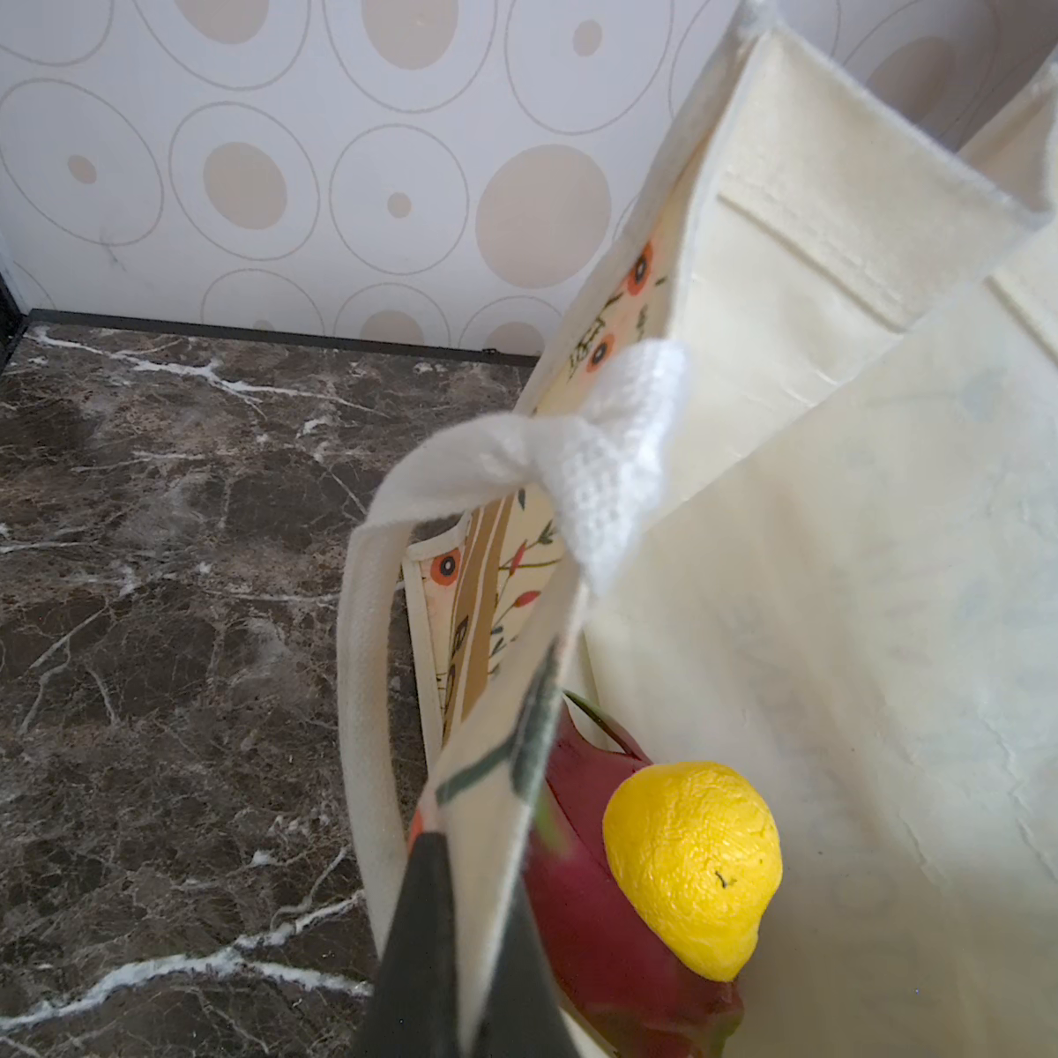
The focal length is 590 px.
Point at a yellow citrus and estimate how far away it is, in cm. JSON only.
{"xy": [686, 824], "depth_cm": 19.0}
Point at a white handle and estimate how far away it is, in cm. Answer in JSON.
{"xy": [592, 457], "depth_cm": 7.6}
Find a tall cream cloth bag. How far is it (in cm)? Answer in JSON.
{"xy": [944, 592], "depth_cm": 19.5}
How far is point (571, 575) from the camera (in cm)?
7.4
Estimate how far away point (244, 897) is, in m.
0.282
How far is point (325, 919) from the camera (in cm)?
28.1
